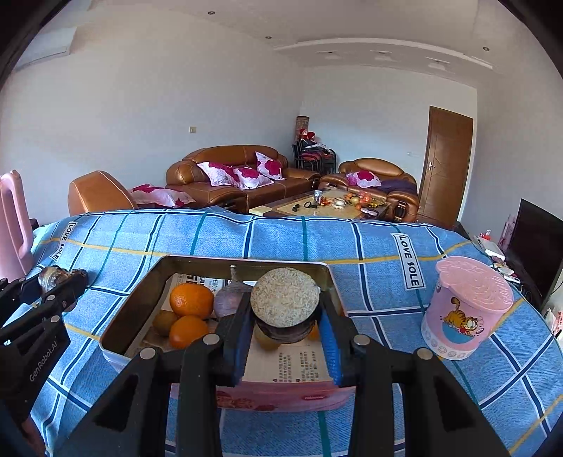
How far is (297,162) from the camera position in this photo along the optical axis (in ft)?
12.394

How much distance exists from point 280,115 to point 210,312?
4.127 metres

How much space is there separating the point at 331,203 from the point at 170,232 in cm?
165.9

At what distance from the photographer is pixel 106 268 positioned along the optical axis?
0.251 meters

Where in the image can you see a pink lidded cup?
(466, 307)

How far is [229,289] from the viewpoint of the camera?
7.64 inches

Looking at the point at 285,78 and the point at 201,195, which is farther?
the point at 285,78

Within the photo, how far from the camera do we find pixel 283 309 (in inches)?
3.84

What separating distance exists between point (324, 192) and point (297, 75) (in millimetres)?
3239

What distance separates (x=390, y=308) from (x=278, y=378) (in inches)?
6.52

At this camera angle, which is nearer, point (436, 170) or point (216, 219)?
point (216, 219)

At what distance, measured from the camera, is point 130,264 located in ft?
0.868

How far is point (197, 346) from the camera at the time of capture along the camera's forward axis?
0.227 feet

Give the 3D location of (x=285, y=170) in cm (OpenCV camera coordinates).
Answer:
(3.2, -114.0, 333.2)

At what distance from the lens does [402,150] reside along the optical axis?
3253mm

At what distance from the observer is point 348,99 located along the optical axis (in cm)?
340.2

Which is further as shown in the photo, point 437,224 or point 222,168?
point 437,224

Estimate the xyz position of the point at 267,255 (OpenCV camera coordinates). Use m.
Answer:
(-0.021, 0.018, 0.287)

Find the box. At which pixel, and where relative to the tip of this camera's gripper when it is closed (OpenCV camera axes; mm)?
(281, 392), offset (-3, 57, -18)
